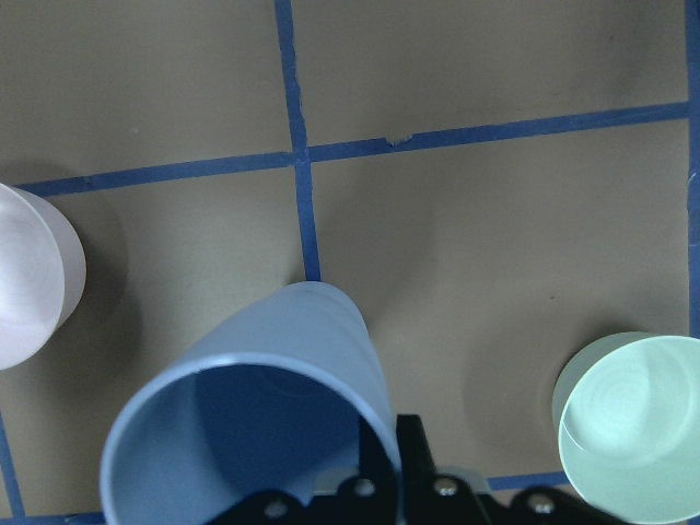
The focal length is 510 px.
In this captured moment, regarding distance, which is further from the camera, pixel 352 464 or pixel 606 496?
pixel 606 496

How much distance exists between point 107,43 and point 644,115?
0.332 meters

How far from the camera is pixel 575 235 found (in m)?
0.322

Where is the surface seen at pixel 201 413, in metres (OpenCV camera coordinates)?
(-0.054, 0.055, 0.184)

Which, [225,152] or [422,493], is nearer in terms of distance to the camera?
[422,493]

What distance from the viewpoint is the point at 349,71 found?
0.310 meters

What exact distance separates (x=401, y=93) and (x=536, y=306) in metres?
0.161

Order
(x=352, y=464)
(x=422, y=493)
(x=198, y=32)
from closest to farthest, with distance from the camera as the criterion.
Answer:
(x=422, y=493) → (x=352, y=464) → (x=198, y=32)

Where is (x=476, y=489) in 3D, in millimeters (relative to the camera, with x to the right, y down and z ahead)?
(29, 54, 120)

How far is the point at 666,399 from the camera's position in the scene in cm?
33.5

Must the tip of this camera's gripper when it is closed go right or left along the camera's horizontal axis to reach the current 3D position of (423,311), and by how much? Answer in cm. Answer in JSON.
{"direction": "right", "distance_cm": 3.5}

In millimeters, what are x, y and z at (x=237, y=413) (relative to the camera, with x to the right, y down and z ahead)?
(-46, 61, 205)

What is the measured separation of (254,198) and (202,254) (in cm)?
5.0

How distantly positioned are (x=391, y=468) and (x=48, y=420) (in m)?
0.326

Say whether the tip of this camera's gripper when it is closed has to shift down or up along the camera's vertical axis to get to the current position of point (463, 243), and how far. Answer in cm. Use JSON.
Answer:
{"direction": "up", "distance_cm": 7.0}

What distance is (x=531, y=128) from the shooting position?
313 millimetres

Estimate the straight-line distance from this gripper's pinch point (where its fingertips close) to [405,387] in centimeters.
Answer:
18.6

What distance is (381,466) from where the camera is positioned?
0.125 metres

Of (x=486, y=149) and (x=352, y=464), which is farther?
(x=486, y=149)

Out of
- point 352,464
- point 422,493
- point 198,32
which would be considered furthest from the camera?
point 198,32

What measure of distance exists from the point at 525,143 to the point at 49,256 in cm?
31.3

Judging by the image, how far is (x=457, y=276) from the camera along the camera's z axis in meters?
0.329

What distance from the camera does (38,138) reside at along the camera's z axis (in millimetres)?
322

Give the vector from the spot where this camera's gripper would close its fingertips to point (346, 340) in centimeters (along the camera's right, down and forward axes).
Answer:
(-1.4, -2.6, 4.6)

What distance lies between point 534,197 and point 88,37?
11.55 inches

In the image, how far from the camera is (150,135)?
0.320 metres

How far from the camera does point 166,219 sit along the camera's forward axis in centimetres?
32.8
